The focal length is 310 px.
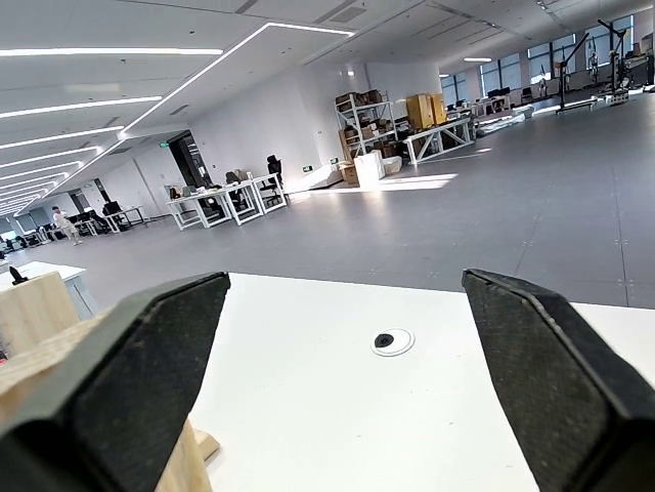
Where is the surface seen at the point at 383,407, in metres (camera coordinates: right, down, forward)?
(0.044, 0.153, 0.326)

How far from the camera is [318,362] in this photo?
1.388 ft

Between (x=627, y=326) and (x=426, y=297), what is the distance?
23.4 cm

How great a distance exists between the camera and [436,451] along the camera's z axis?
0.881 ft

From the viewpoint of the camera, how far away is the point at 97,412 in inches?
2.17

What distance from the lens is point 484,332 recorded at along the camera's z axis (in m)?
0.090

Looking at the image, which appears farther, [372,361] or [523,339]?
[372,361]

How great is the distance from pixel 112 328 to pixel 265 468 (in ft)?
0.993

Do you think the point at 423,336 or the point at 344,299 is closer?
the point at 423,336

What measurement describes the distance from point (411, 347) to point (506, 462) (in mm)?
164

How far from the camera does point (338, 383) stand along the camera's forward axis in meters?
0.376

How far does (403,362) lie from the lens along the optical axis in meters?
0.377

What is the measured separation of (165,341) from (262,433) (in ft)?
1.059

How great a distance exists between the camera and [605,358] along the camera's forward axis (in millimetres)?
56

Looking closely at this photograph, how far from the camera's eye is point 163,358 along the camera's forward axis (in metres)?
0.069

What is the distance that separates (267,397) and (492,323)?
1.199 ft

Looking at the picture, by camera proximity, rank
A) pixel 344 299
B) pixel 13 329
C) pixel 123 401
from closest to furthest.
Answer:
pixel 123 401 < pixel 13 329 < pixel 344 299

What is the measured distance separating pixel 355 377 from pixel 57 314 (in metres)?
0.289

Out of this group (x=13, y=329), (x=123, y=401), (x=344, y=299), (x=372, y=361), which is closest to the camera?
(x=123, y=401)

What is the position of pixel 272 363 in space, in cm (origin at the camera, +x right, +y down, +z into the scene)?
(-9.9, 14.8, 45.1)

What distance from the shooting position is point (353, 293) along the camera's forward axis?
1.864 feet

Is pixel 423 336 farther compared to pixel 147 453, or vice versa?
pixel 423 336

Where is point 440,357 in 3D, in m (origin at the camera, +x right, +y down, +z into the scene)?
(0.118, 0.113, 0.367)
